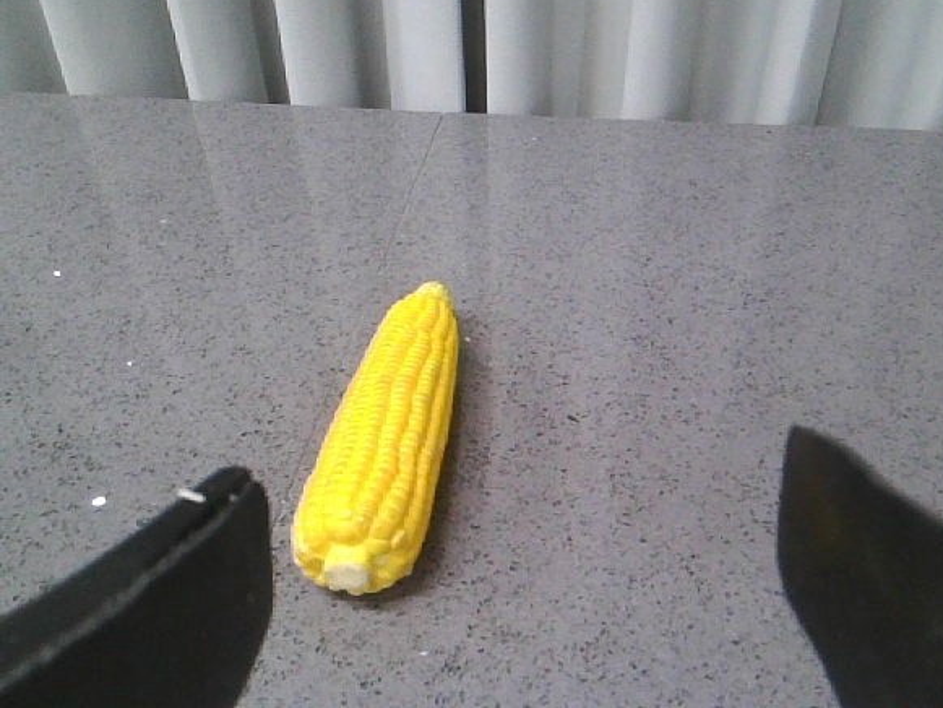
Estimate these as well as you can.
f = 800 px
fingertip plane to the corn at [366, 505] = 15 centimeters
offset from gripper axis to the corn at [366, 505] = 6 centimeters to the left / 10 centimeters down
